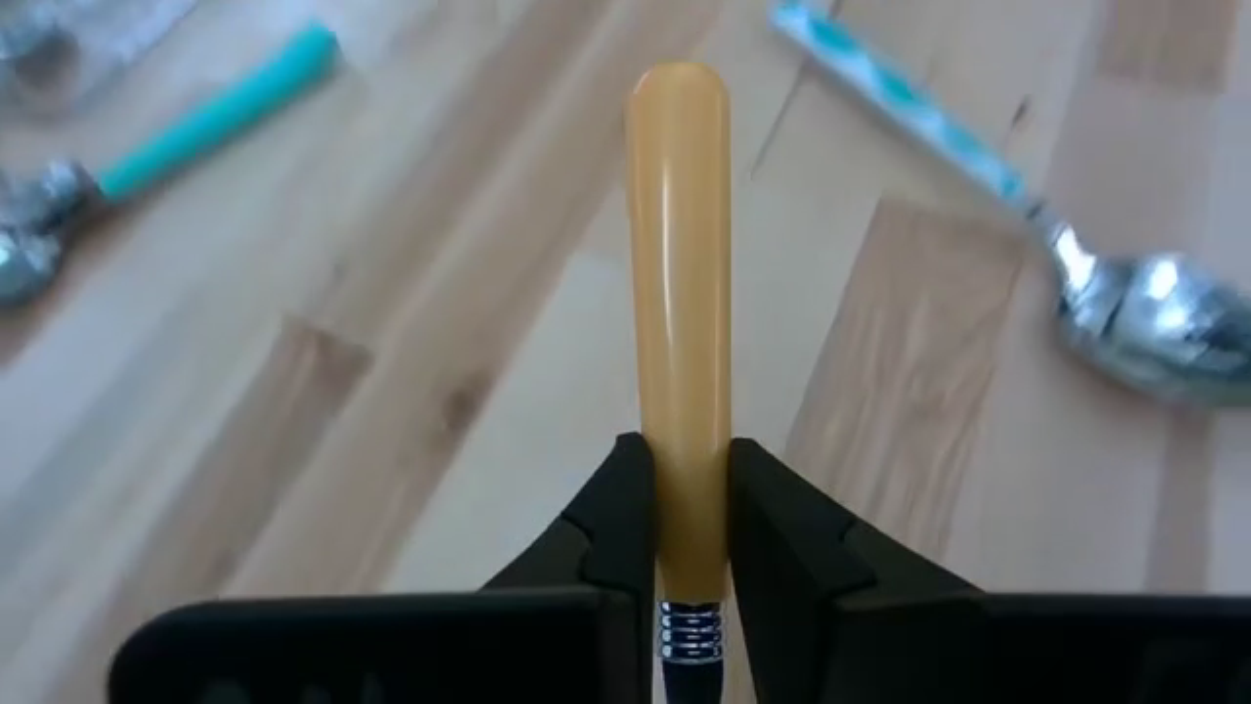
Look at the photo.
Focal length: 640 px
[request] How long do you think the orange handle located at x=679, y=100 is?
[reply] 8.1 centimeters, roughly.
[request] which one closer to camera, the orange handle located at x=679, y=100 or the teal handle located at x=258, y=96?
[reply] the orange handle
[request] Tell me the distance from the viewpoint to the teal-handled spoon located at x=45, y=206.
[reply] I'd estimate 24.2 centimeters.
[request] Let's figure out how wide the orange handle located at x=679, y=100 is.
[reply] 1.4 centimeters, roughly.
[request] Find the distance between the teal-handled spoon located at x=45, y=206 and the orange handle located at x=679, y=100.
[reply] roughly 27.7 centimeters
